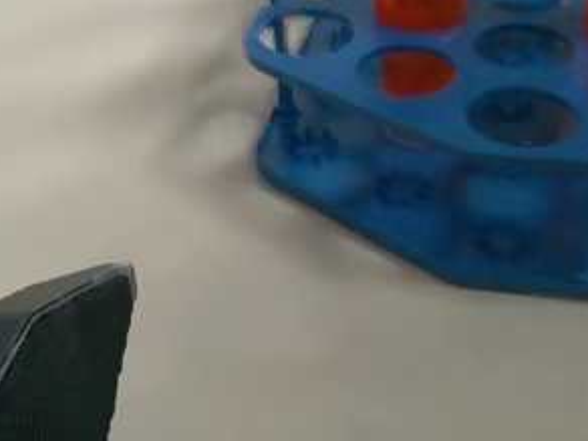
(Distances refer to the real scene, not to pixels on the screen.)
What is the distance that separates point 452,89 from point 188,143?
0.099 m

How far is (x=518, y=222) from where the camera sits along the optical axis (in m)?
0.223

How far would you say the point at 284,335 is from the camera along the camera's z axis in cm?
20.4

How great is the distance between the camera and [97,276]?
9.3 centimetres

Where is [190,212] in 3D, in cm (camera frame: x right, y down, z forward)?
(-3.1, -0.3, 24.2)

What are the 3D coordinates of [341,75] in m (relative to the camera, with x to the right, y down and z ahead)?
(0.013, -0.039, 0.215)

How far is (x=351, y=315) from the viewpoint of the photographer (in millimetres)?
208

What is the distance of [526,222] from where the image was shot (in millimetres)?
223

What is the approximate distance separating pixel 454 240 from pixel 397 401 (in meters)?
0.055

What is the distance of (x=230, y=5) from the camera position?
341 mm

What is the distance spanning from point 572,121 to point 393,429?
0.089 m

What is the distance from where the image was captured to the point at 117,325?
97mm

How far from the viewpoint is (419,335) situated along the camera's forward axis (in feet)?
0.663

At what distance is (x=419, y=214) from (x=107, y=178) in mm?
100

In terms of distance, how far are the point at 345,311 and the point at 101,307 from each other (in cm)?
12.3

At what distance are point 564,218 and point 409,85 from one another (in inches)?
2.29

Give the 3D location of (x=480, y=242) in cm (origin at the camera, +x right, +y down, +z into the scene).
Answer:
(5.2, 0.6, 21.9)

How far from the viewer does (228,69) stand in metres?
0.302
